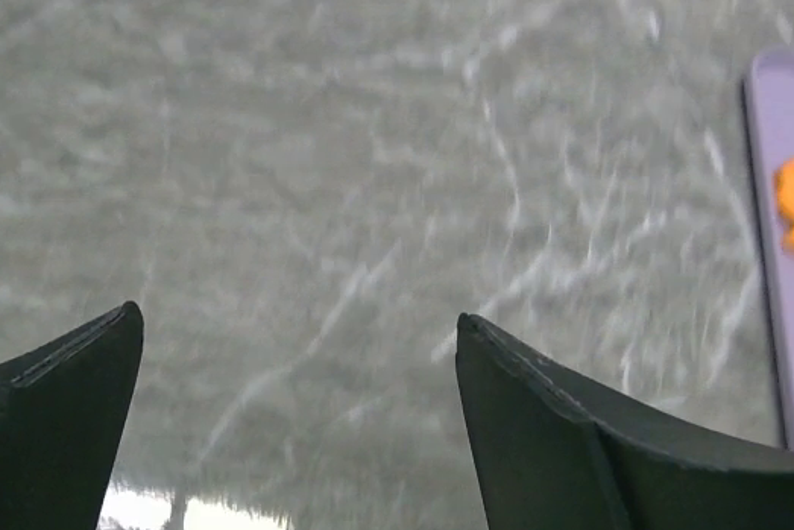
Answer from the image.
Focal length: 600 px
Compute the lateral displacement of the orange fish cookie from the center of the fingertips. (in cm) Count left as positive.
-24.8

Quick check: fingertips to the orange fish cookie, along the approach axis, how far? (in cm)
14.4

